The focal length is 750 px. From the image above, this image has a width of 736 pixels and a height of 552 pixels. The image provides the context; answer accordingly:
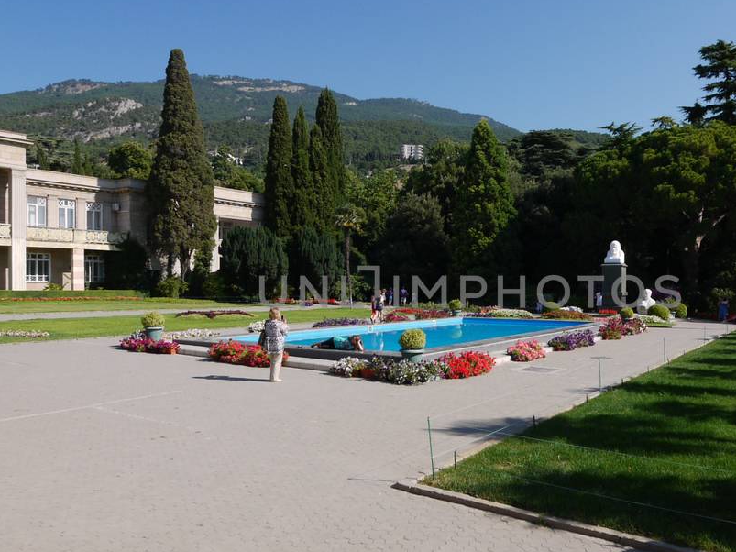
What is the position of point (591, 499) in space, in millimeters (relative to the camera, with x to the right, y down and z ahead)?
(2250, 2245, 7258)

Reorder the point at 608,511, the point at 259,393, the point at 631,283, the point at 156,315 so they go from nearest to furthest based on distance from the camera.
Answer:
the point at 608,511 → the point at 259,393 → the point at 156,315 → the point at 631,283

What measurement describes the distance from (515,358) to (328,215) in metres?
36.6

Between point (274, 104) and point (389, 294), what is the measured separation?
1532 cm

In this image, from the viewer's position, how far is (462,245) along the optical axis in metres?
46.2

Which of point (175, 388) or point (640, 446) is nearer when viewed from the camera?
point (640, 446)

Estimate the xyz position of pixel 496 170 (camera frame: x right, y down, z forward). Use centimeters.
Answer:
(807, -659, 4607)

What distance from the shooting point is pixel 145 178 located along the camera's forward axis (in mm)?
61519

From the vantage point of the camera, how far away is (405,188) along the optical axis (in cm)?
5753

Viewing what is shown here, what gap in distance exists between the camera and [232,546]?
669 centimetres

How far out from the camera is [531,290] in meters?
45.3

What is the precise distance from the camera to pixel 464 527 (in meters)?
6.95

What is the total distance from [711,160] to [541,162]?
29.2m

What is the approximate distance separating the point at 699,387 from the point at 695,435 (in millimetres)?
4807

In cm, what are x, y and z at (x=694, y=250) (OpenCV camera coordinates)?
(1730, -135, 3781)

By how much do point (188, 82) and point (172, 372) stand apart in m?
36.7

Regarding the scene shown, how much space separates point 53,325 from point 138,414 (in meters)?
18.4

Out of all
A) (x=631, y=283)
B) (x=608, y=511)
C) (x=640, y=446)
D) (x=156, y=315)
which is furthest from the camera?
(x=631, y=283)

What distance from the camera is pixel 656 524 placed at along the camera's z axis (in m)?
6.47

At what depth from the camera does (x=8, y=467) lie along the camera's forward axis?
9536 millimetres

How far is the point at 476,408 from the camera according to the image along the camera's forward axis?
1288 cm

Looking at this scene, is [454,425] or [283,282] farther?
[283,282]
